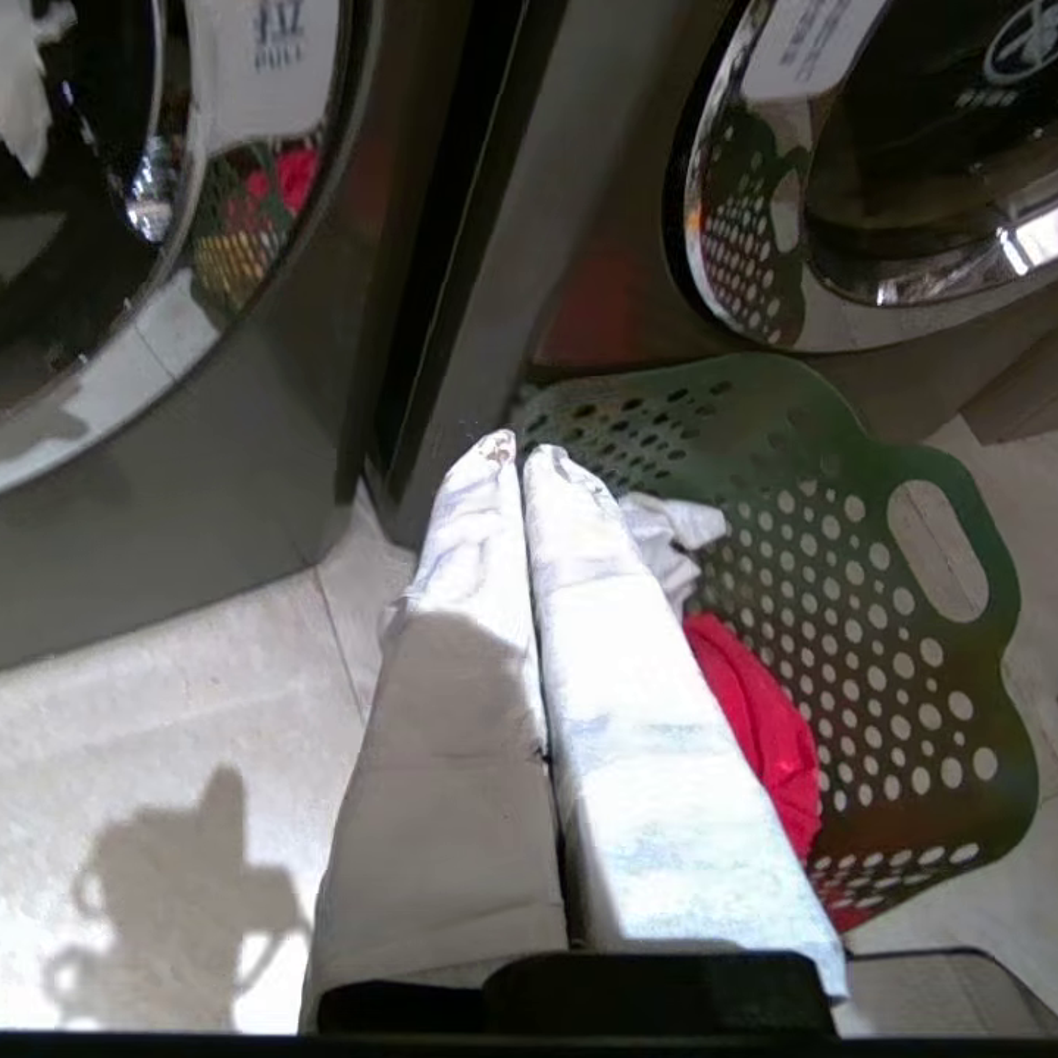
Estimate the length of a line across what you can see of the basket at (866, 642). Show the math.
True span ≈ 36.8 cm
Edge pixels: (684, 363), (1005, 854)
Span in pixels = √((1005 - 684)² + (854 - 363)²) = 587 px
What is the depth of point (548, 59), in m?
0.434
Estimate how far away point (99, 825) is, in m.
0.756
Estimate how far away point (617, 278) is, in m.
0.563
